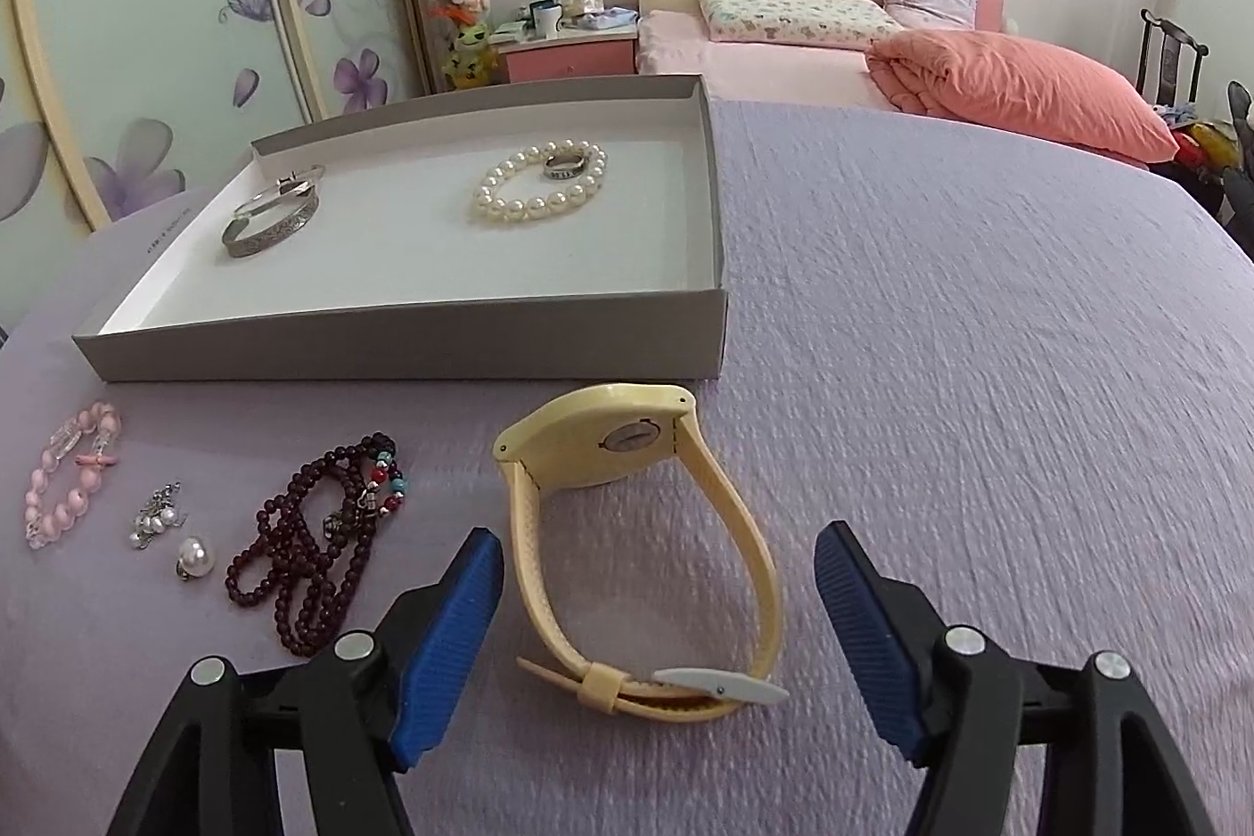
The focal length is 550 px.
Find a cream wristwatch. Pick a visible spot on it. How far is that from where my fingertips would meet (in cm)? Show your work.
Where the fingertips would meet: pixel (664, 542), depth ≈ 12.9 cm
Cream wristwatch: pixel (599, 434), depth ≈ 12.2 cm
Ahead = object depth − fingertip depth = 12.2 − 12.9 = -0.7 cm
Right of the fingertips ≈ -1.4 cm
Down from the fingertips ≈ -2.7 cm
Straight-line distance = √(ahead² + right² + down²) = √((-0.7)² + (-1.4)² + (-2.7)²) = 3.1 cm
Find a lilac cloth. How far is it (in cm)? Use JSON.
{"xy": [1005, 354], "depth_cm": 17.6}
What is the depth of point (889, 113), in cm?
32.9
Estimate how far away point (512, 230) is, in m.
0.229
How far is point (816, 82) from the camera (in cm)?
119.0
